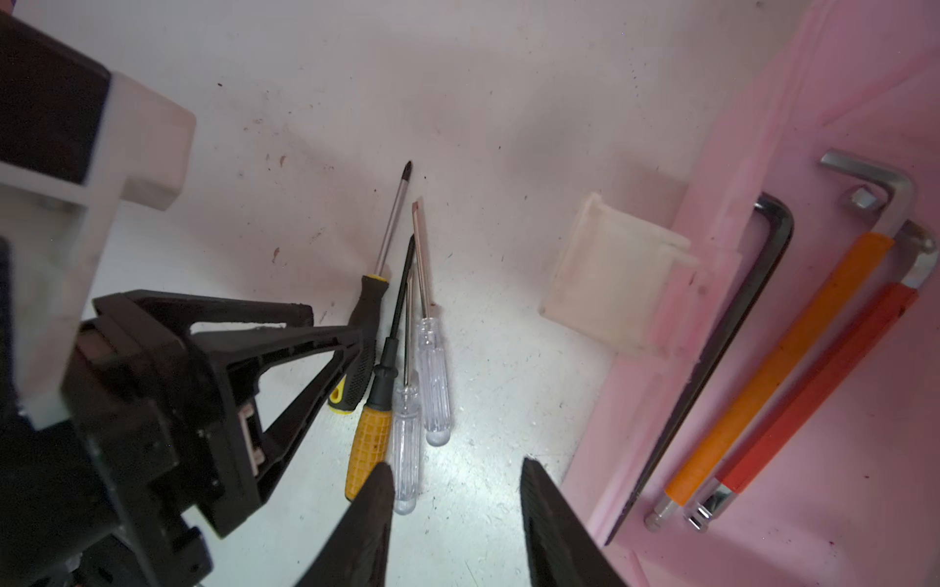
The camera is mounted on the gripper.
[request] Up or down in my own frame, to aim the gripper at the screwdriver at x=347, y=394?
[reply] down
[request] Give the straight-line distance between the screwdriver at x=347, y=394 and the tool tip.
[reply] around 0.123 meters
